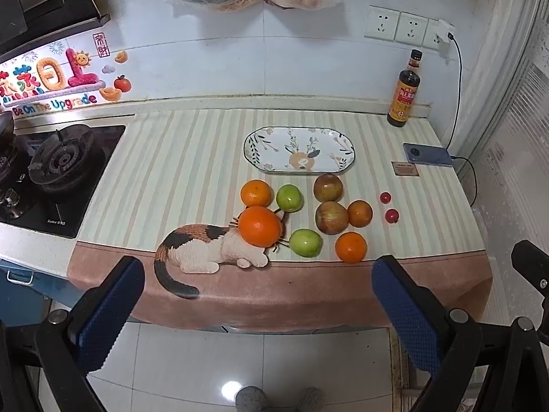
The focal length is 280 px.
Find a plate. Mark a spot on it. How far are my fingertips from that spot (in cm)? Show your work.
Where the fingertips would meet: pixel (256, 248), depth ≈ 13.1 cm
Plate: pixel (340, 141), depth ≈ 68.4 cm
Forward = object depth − fingertip depth = 68.4 − 13.1 = 55.3 cm
Right of the fingertips ≈ 21.5 cm
Down from the fingertips ≈ -12.7 cm
Distance = √(forward² + right² + down²) = √(55.3² + 21.5² + (-12.7)²) = 60.7 cm
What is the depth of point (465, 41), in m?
0.552
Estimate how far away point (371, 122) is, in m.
0.760
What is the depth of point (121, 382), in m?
0.884
